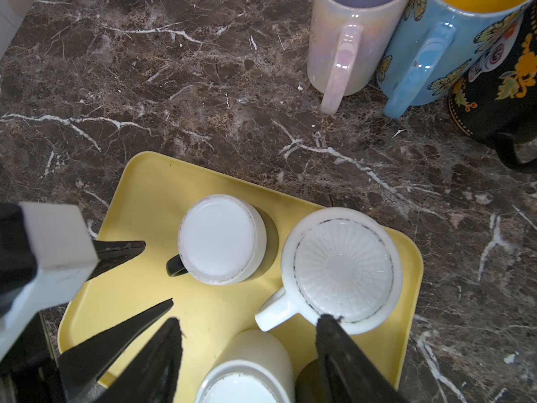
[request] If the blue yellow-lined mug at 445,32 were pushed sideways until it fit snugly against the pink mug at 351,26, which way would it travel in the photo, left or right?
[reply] left
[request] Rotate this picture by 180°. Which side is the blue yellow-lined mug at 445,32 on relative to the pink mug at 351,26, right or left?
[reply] left
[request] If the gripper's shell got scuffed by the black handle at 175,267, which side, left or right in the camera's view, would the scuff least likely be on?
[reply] right
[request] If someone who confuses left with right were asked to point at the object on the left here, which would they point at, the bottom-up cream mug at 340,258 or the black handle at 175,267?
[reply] the bottom-up cream mug
